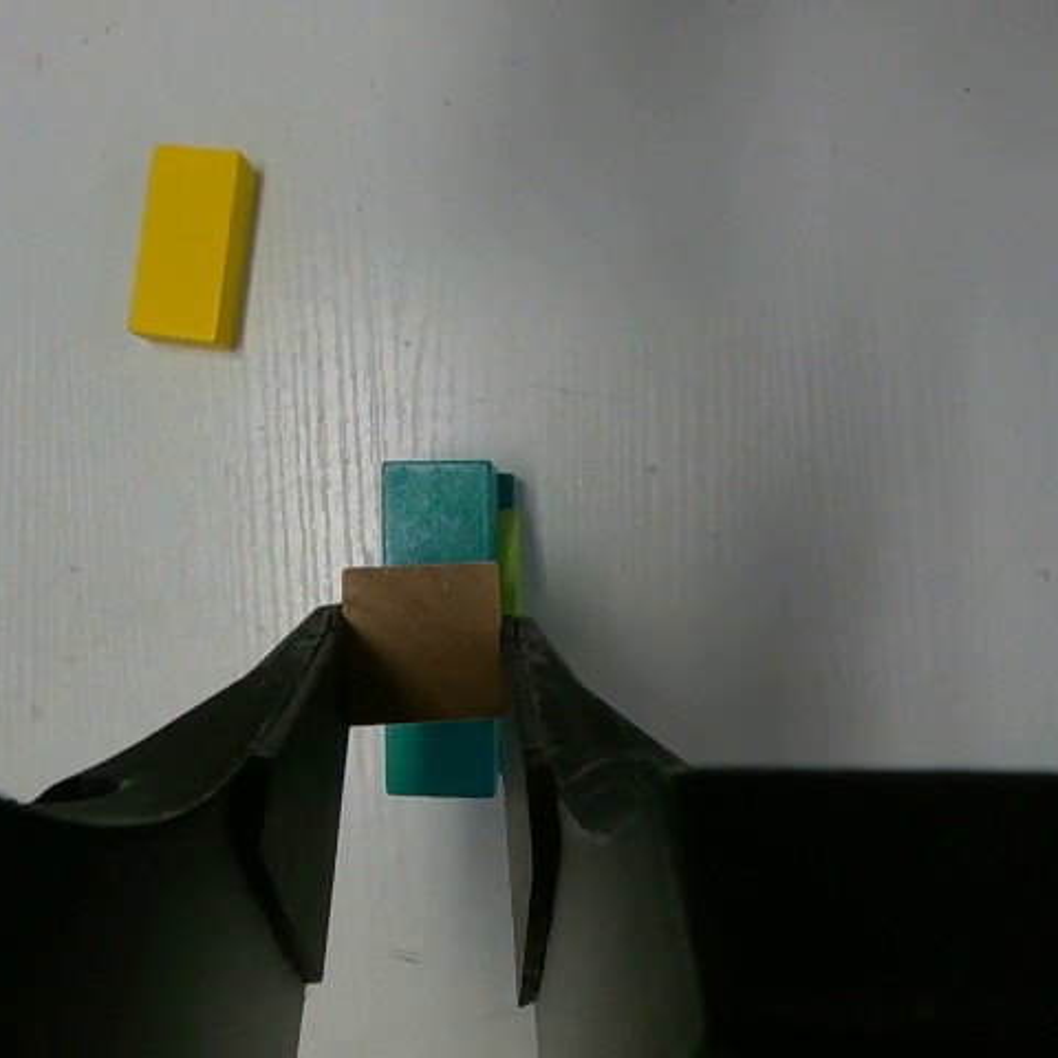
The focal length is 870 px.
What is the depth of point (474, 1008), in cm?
22.7
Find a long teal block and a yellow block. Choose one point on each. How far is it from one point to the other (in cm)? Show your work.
Long teal block: pixel (439, 505), depth ≈ 19.2 cm
Yellow block: pixel (199, 208), depth ≈ 22.4 cm
Difference in the image plane ≈ 10.1 cm
Depth difference = 22.4 − 19.2 = 3.2 cm
Straight-line distance = √(difference in the image plane² + depth difference²) = √(10.1² + 3.2²) = 10.6 cm
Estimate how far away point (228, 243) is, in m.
0.223
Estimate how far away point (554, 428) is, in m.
0.226
